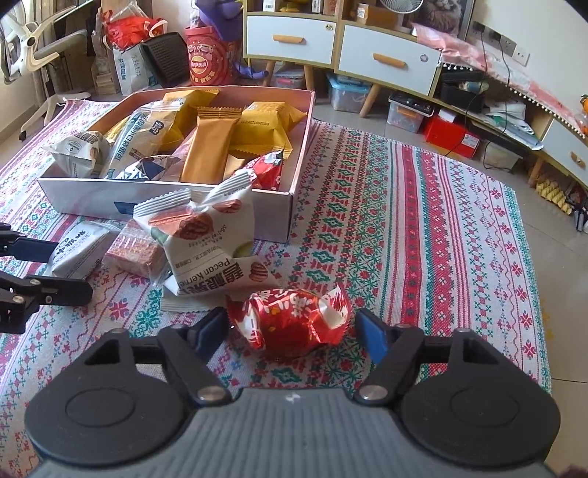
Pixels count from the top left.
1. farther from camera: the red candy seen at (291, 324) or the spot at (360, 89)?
The spot at (360, 89) is farther.
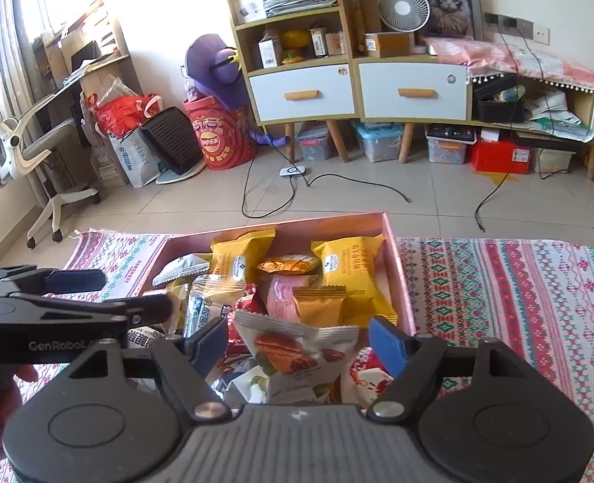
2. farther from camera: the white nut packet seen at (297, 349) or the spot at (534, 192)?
The spot at (534, 192) is farther.
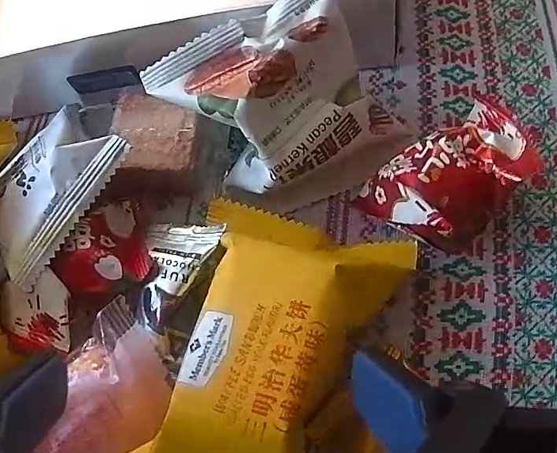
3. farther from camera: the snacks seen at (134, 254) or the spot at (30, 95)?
The spot at (30, 95) is farther.
